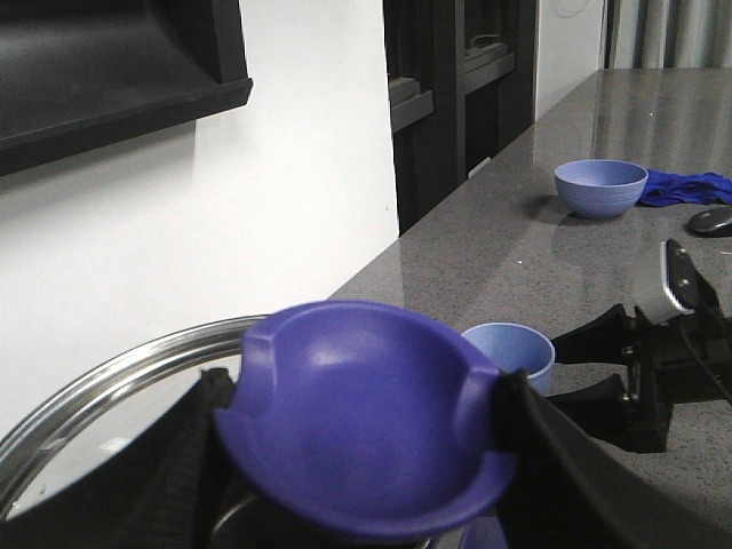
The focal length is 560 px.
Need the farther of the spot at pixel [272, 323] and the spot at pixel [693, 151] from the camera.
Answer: the spot at pixel [693, 151]
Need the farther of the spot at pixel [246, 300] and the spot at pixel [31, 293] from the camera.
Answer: the spot at pixel [246, 300]
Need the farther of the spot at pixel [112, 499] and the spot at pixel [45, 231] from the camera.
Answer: the spot at pixel [45, 231]
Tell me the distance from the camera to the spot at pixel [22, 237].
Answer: 41.6cm
